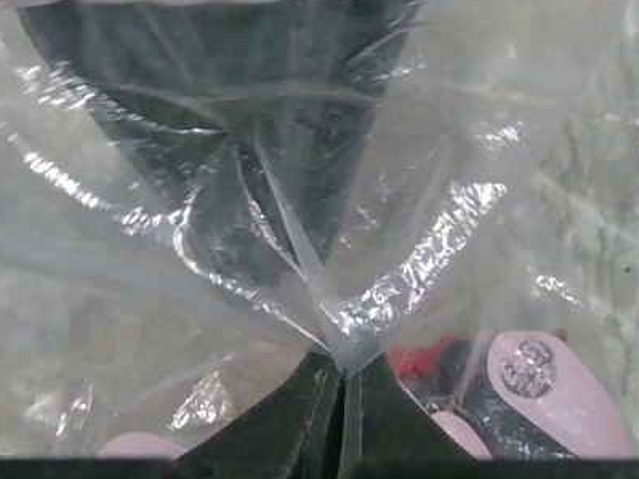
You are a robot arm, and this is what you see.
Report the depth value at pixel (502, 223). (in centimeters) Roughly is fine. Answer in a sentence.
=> From where the picture was taken, pixel (502, 223) is about 26 centimeters away.
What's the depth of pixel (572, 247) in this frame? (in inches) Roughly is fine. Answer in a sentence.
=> From the lens, pixel (572, 247) is about 10 inches away.
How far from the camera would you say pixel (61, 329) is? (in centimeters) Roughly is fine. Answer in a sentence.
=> Pixel (61, 329) sits 25 centimeters from the camera.
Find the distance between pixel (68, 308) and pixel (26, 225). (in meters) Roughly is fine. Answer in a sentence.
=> The actual distance between pixel (68, 308) and pixel (26, 225) is close to 0.03 meters.
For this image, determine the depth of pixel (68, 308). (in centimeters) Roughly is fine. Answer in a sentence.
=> From the viewpoint of this photo, pixel (68, 308) is 25 centimeters away.
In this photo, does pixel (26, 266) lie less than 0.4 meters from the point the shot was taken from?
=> yes
